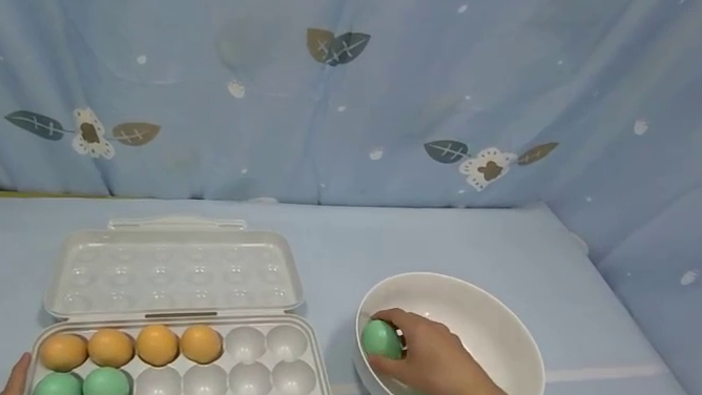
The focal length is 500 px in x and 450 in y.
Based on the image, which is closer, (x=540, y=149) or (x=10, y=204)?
(x=10, y=204)

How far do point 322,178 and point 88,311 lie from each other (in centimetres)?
39.9

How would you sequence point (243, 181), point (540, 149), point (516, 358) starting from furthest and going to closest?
point (540, 149) > point (243, 181) > point (516, 358)

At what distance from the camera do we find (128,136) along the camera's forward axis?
623 millimetres

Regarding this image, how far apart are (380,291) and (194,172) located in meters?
0.324

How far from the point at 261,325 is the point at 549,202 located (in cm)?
59.1

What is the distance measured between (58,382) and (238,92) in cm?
40.7

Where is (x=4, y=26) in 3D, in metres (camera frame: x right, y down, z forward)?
(-0.362, -0.201, 0.478)

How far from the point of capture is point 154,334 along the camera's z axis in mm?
502

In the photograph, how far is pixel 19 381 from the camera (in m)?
0.418

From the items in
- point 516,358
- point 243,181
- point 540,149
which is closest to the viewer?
point 516,358

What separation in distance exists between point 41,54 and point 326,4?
0.324 metres

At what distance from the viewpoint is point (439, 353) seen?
1.650ft

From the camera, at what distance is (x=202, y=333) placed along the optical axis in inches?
20.57

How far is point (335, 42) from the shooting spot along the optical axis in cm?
59.1

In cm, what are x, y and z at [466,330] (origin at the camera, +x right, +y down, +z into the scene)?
(13.3, 17.6, 61.4)

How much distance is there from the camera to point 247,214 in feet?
2.496

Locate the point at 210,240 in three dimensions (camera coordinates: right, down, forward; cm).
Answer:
(-19.6, 6.6, 66.6)

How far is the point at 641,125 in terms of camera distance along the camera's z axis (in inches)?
30.90

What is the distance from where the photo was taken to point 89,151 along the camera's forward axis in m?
0.639

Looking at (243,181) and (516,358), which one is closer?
(516,358)

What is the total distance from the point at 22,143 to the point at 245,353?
426 millimetres
